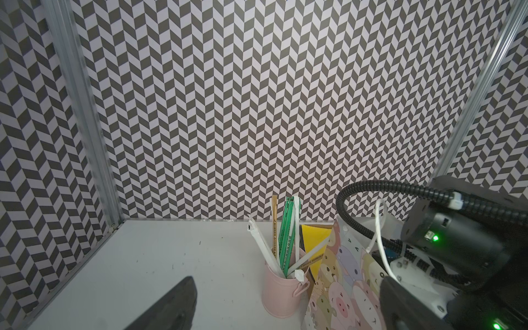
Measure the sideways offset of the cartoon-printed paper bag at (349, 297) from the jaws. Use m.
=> right by 0.030 m
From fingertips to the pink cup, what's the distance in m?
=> about 0.319 m
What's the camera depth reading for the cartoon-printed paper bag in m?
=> about 0.083 m
